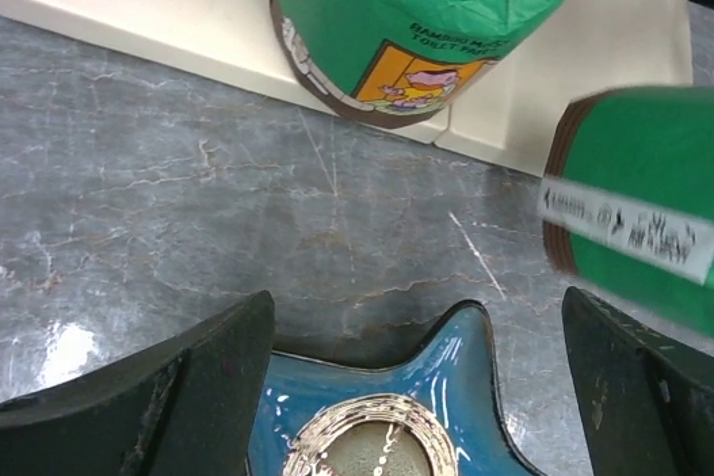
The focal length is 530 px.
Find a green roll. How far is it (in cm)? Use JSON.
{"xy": [691, 200], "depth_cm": 19.6}
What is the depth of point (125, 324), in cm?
24.9
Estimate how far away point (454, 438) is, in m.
0.30
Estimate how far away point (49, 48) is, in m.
0.26
